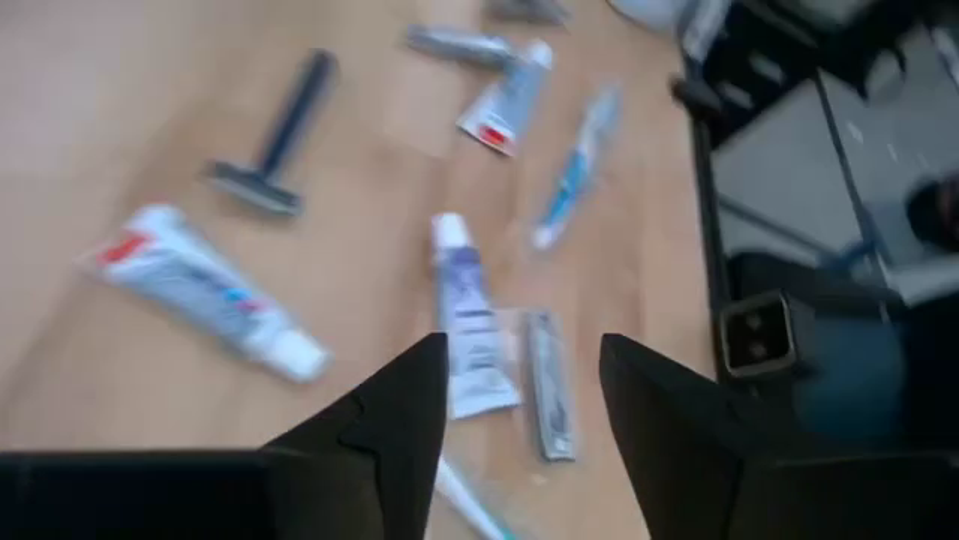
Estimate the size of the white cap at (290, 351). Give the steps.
Real span ~ 2.2 cm
Edge pixels: (273, 341), (321, 370)
Span in pixels = sqrt((321 - 273)**2 + (370 - 341)**2) = 56 px
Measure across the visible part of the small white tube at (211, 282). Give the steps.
Real span ~ 8.9 cm
Edge pixels: (122, 235), (306, 333)
Span in pixels = sqrt((306 - 122)**2 + (333 - 235)**2) = 208 px
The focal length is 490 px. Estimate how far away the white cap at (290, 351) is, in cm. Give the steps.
Distance = focal length * real span / span in pixels = 490 * 2.2 / 56 = 19.2 cm
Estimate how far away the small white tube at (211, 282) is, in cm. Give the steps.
Distance = focal length * real span / span in pixels = 490 * 8.9 / 208 = 21.0 cm
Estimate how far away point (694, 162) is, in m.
0.397
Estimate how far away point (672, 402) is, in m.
0.073
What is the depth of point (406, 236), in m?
0.260
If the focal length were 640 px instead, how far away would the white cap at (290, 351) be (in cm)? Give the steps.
Distance = focal length * real span / span in pixels = 640 * 2.2 / 56 = 25.1 cm
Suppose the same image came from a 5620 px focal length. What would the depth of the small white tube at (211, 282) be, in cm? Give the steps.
Distance = focal length * real span / span in pixels = 5620 * 8.9 / 208 = 240.5 cm
